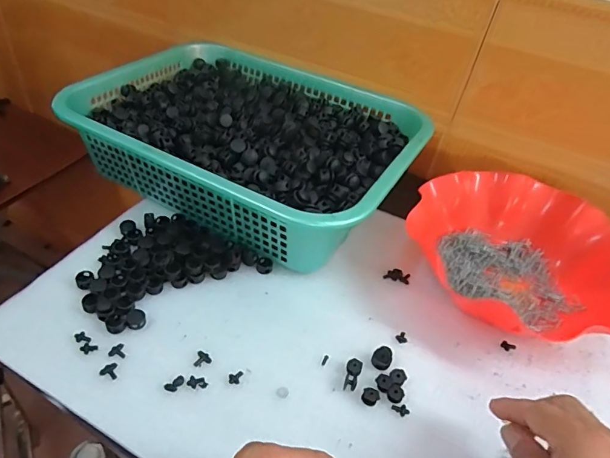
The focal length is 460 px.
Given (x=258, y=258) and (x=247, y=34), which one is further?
(x=247, y=34)

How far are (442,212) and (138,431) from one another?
1.277 ft

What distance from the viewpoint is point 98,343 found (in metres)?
0.387

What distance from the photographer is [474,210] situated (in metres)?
0.557

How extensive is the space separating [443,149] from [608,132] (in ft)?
0.599

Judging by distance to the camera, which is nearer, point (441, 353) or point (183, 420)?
point (183, 420)

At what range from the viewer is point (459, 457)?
1.192 feet

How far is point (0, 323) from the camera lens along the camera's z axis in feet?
1.277

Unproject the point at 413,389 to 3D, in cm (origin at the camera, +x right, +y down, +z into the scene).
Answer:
(9.2, 13.7, 39.8)

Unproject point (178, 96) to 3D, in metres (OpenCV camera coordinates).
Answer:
(-0.173, -0.180, 0.608)

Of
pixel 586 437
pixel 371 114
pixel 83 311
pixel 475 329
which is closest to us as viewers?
pixel 586 437

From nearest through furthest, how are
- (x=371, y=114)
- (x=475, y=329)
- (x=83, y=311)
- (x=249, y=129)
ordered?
(x=83, y=311), (x=475, y=329), (x=249, y=129), (x=371, y=114)

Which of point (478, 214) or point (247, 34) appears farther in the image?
point (247, 34)

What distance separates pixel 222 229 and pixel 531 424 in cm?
32.6

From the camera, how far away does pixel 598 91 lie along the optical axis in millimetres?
533

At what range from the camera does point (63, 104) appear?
19.77 inches

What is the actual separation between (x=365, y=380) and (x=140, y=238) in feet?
0.888

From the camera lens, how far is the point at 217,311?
1.430ft

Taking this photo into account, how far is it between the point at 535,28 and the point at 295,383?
1.501ft

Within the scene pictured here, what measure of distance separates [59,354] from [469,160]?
544 mm

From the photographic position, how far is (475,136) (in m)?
0.616

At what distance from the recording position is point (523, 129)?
1.941 feet

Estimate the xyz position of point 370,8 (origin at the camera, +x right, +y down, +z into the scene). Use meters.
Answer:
(0.080, -0.272, 0.571)
